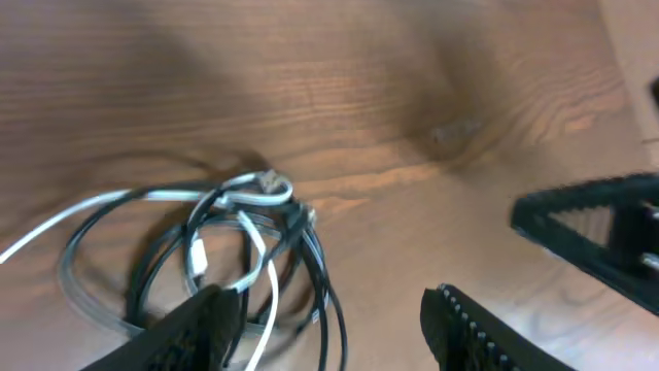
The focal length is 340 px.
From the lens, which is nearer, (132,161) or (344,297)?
(132,161)

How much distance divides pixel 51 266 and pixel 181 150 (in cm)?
9.7

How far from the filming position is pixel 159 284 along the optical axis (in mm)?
207

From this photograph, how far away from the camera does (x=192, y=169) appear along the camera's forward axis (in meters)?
0.228

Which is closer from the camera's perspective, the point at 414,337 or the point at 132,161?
the point at 132,161

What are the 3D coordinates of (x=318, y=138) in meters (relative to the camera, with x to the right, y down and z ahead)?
(-0.011, -0.040, 0.281)

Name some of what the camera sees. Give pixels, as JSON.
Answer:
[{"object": "black cord", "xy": [321, 270]}]

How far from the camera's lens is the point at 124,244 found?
202 mm

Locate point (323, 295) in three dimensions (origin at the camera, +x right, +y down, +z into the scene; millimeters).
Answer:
(-6, 83, 254)

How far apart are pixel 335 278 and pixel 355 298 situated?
0.025m

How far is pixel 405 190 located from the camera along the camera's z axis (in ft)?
1.043

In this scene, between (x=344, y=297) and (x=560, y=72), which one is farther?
(x=560, y=72)

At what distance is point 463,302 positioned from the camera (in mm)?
81

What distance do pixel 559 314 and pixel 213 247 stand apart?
0.416 meters

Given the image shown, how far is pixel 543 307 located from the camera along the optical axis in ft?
1.282

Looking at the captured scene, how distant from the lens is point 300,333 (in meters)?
0.245

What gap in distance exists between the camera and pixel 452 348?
0.084 meters

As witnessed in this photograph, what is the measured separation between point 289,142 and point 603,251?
209mm
